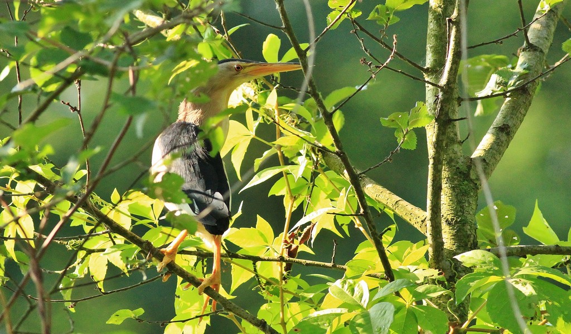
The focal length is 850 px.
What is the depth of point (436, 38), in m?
0.688
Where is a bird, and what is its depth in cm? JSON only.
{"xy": [199, 160], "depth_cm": 80.2}
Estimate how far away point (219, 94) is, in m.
0.952
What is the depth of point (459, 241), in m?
0.655
